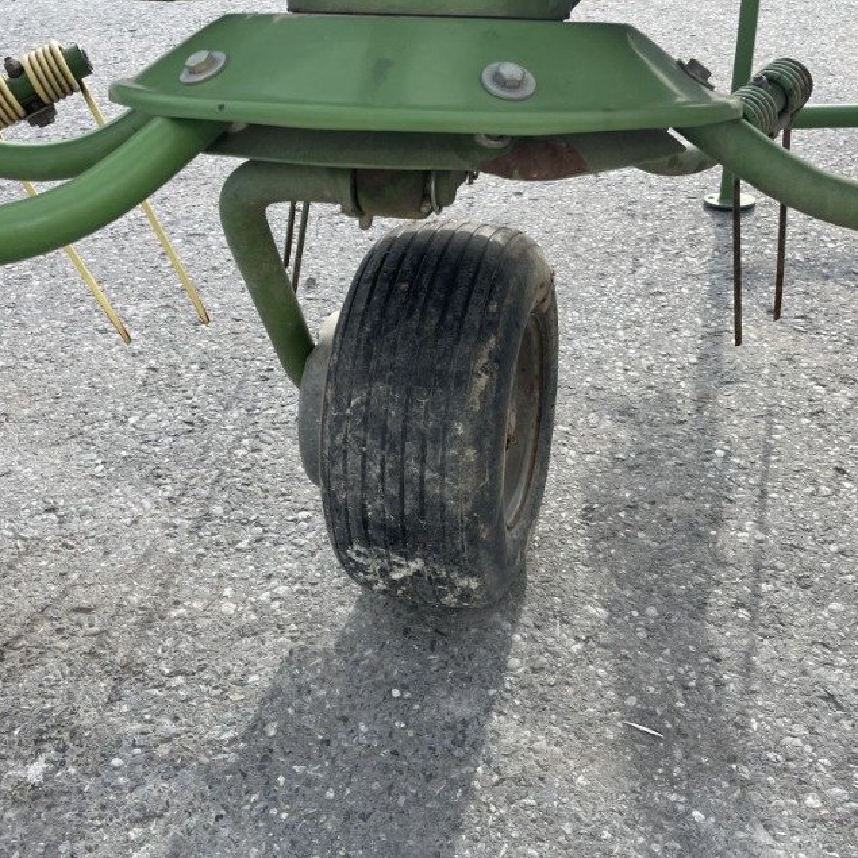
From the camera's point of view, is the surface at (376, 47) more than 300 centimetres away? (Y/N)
N
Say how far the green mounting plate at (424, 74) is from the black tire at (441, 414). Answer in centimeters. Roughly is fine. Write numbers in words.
forty centimetres
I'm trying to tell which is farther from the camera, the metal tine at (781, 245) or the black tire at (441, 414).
the metal tine
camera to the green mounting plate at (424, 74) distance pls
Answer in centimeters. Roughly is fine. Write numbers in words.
one hundred thirty-seven centimetres
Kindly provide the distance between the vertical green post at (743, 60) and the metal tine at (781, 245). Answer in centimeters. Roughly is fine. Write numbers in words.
forty-six centimetres
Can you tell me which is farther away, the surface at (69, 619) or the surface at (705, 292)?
the surface at (705, 292)
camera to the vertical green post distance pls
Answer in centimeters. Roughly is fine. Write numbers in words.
two hundred sixty-eight centimetres
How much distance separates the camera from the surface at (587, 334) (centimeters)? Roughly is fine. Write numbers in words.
two hundred sixty centimetres
